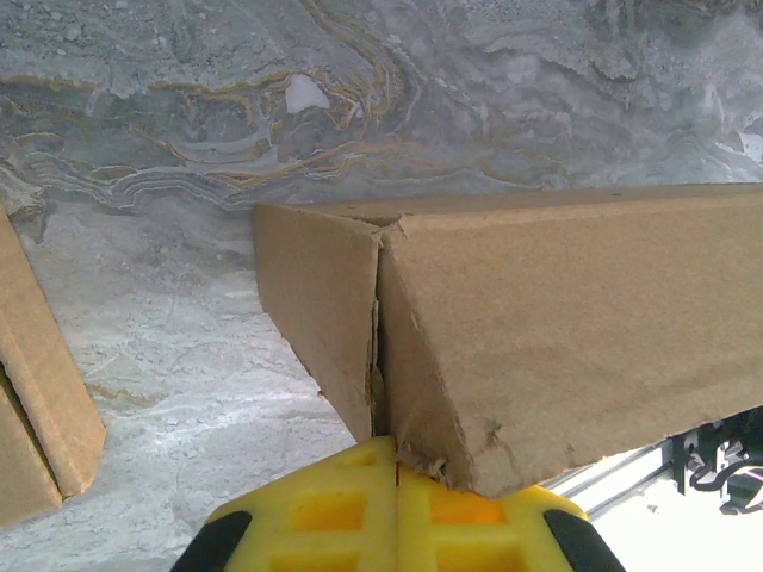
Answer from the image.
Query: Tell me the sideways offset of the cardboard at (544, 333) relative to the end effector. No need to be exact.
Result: 1 inch right to line up with the cardboard at (544, 333).
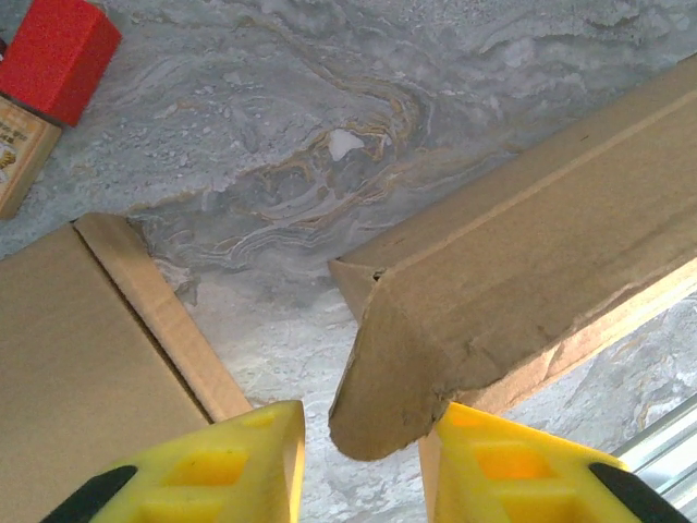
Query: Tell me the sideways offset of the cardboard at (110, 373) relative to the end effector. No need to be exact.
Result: 5 inches left to line up with the cardboard at (110, 373).
